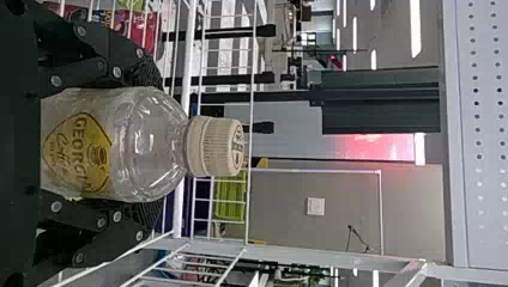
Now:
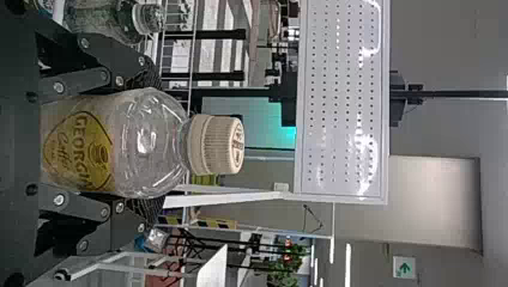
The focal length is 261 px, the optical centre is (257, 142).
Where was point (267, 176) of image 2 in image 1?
[300, 190]
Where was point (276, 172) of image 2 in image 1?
[310, 186]
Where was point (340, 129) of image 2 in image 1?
out of view
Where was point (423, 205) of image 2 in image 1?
hidden
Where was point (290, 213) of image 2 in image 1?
[328, 232]
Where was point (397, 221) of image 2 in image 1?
hidden
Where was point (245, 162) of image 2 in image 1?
[273, 174]
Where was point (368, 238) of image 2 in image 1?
hidden
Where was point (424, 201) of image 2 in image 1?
hidden
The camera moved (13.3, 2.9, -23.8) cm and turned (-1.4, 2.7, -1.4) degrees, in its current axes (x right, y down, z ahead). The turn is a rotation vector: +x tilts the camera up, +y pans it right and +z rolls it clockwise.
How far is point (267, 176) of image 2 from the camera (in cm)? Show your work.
In image 1: (300, 190)
Lens distortion: small
Without the rotation = (300, 190) rotated by (1.4, -2.7, 1.4) degrees = (286, 184)
Parallax in x = 286 - 267 = 19 px
Pixels from centre = 286 - 257 = 29 px
Depth = (focal length × move right - pixels from centre × move ahead) / parallax = (261 × 13.3 - 29 × (-23.8)) / 19 = (3471.3 - (-690.2)) / 19 = 4161.5 / 19 = 219.0 cm
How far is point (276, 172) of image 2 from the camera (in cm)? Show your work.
In image 1: (310, 186)
Lens distortion: small
Without the rotation = (310, 186) rotated by (1.4, -2.7, 1.4) degrees = (296, 180)
Parallax in x = 296 - 276 = 20 px
Pixels from centre = 296 - 257 = 39 px
Depth = (focal length × move right - pixels from centre × move ahead) / parallax = (261 × 13.3 - 39 × (-23.8)) / 20 = (3471.3 - (-928.2)) / 20 = 4399.5 / 20 = 220.0 cm
